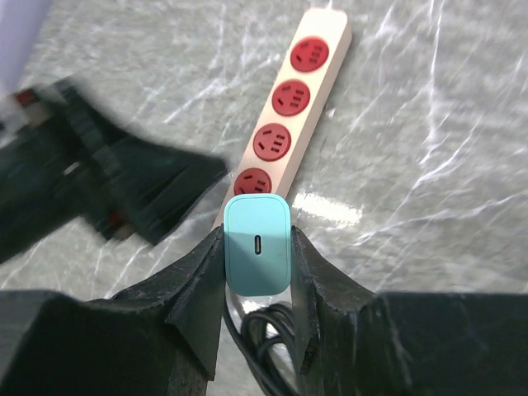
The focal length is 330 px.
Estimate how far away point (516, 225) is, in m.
0.24
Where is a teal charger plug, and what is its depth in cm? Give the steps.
Position in the image: (257, 219)
Edge pixels: (257, 194), (257, 295)
Apparent size = 295 − 194 = 101 px
True size ≈ 4.2 cm
Distance = focal length × true size ÷ apparent size = 330 × 4.2 ÷ 101 = 13.7 cm
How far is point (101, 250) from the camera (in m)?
0.38
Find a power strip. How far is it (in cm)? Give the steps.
Position in the image: (292, 110)
Edge pixels: (262, 112), (312, 134)
Apparent size = √((312 − 262)² + (134 − 112)²) = 55 px
True size ≈ 5.1 cm
Distance = focal length × true size ÷ apparent size = 330 × 5.1 ÷ 55 = 30.6 cm
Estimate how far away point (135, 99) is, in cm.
40.9
